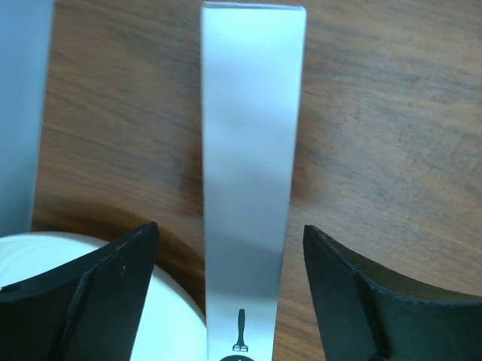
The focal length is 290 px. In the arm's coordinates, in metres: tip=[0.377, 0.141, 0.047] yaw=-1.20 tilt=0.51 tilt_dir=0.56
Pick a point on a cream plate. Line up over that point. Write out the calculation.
Cream plate: pixel (171, 332)
Going straight down, the gripper lands at: (229, 231)
Offset right in the image: about -0.045 m
Offset up in the image: about -0.093 m
Image right, in the arm's axes = (cos(yaw), sin(yaw)) = (cos(-1.20), sin(-1.20)) = (0.362, -0.932)
Image up, in the arm's axes = (-sin(yaw), cos(yaw)) = (0.932, 0.362)
Move = offset right * image right + offset up * image up = -0.045 * (0.362, -0.932) + (-0.093) * (0.932, 0.362) = (-0.103, 0.008) m
Target = tip + move = (0.377, 0.141) + (-0.103, 0.008) = (0.274, 0.149) m
Length of the move = sqrt((-0.103)^2 + 0.008^2) = 0.103 m
Already lined up (within 0.02 m)? 0.103 >= 0.02, so no
